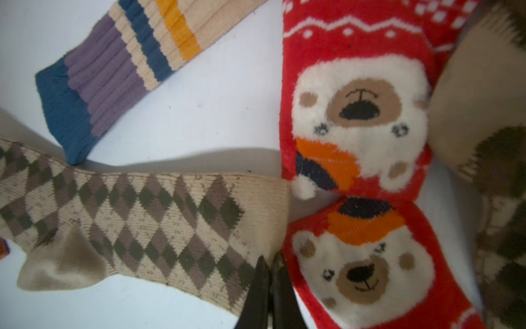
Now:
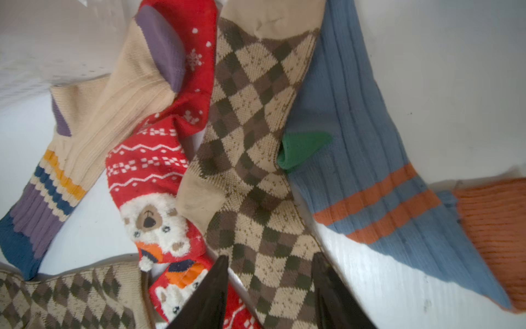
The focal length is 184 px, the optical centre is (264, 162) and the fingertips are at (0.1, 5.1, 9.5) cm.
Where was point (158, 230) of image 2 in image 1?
[382, 128]
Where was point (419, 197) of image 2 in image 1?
out of view
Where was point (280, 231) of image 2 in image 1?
out of view
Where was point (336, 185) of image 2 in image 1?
out of view
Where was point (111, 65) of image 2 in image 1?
out of view
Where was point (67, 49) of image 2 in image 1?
out of view
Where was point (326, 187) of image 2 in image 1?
out of view
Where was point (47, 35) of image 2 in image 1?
out of view
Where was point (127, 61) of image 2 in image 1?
out of view
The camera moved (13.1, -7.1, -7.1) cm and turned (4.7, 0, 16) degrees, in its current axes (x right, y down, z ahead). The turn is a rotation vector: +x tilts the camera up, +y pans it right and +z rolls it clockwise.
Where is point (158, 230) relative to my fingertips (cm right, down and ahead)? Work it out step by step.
Same point in image 1: (382, 128)
Lens distortion: small
Without the rotation = (382, 128) rotated by (-4.7, 0, -16) degrees = (368, 113)
Shift in x = 368 − 158 = 210 px
Pixels from centre = 368 − 264 = 104 px
Depth = (focal length × move right − pixels from centre × move ahead) / shift = (184 × 13.1 − 104 × (-7.1)) / 210 = (2410.4 − (-738.4)) / 210 = 3148.8 / 210 = 15.0 cm
Right of the camera ≈ -8.7 cm
Down from the camera ≈ 5.1 cm
Offset = (right, down, depth) − fingertips = (-8.7, 5.1, 15.0) − (0.1, 5.1, 9.5) = (-8.8, 0.0, 5.5) cm
If I closed now, would that point be between the fingertips? no
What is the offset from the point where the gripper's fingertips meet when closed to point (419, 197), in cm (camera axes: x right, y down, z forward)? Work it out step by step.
Same point in image 1: out of view, so can't triangulate
Estimated depth ≈ 11.9 cm
Right of the camera ≈ 10.0 cm
Down from the camera ≈ 2.1 cm
Offset = (right, down, depth) − fingertips = (10.0, 2.1, 11.9) − (0.1, 5.1, 9.5) = (9.9, -3.0, 2.4) cm
If I closed now, would that point be between the fingertips? no
